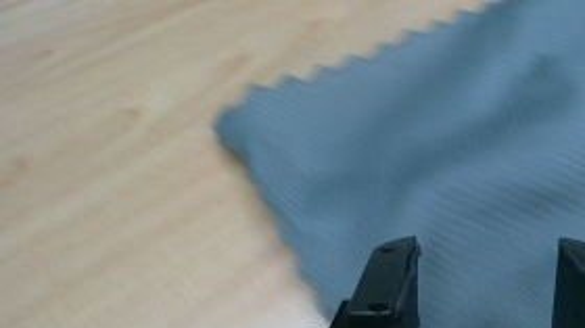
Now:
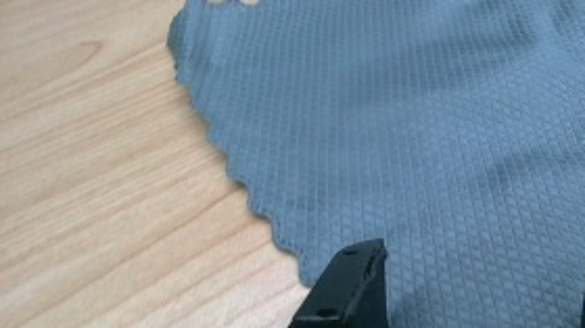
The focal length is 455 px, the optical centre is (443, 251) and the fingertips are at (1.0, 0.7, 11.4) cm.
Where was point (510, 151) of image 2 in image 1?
[543, 189]
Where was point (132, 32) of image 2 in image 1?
[165, 99]
